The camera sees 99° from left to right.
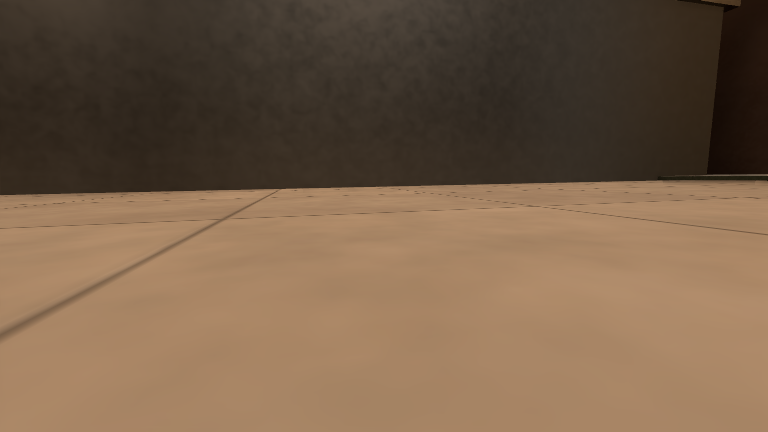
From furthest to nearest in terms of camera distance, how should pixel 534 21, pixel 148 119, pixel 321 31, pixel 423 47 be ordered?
pixel 534 21
pixel 423 47
pixel 321 31
pixel 148 119

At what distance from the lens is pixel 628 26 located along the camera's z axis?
2.038 m

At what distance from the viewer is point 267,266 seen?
0.677 ft

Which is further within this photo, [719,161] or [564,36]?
[719,161]

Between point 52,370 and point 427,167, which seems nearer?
point 52,370

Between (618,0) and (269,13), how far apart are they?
6.740ft

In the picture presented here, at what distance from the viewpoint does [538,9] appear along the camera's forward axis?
74.06 inches

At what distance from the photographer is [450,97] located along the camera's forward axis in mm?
1815

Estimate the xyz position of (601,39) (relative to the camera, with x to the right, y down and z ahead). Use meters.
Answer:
(1.329, -1.078, 2.003)

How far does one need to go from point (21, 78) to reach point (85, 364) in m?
1.996

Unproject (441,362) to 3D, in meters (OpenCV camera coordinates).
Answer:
(0.017, 0.044, 0.098)

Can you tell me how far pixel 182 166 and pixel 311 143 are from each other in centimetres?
60.8

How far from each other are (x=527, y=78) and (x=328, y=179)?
1.299 metres

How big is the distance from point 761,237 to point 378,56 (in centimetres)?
169.1

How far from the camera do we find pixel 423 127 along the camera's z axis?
179.8 cm

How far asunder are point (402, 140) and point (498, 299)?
5.553 feet

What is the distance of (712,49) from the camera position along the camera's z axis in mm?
2217

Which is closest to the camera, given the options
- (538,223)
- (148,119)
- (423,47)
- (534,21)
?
(538,223)

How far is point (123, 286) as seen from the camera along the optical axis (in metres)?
0.172

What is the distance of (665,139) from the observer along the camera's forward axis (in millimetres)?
2208

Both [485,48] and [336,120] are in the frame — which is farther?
[485,48]

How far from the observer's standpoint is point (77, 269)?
20.6 cm

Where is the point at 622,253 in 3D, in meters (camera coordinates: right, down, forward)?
(0.165, 0.026, 0.226)
